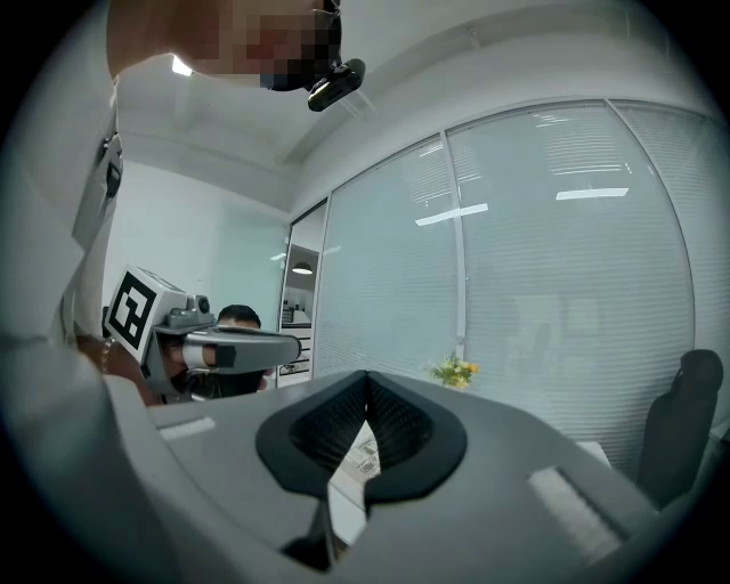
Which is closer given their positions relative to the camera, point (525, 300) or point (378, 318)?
point (525, 300)

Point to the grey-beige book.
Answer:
(359, 457)

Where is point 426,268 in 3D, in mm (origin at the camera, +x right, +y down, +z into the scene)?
(293, -85, 829)

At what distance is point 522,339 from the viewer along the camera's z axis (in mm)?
497

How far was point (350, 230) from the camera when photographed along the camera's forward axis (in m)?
1.28

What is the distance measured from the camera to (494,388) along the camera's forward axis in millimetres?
522

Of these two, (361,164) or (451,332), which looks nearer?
(451,332)

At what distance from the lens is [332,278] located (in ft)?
4.33

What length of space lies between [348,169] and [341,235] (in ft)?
2.42

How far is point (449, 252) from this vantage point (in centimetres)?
75.8

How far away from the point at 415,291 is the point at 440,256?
0.21m

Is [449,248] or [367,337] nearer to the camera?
[449,248]

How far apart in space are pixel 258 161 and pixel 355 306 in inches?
100.42

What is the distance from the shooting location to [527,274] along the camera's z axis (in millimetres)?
522

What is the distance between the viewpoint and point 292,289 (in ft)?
7.92

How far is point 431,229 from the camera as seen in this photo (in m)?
0.84

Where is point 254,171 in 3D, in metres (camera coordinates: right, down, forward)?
(-1.564, -1.592, 1.888)

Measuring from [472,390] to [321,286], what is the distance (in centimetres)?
124.5
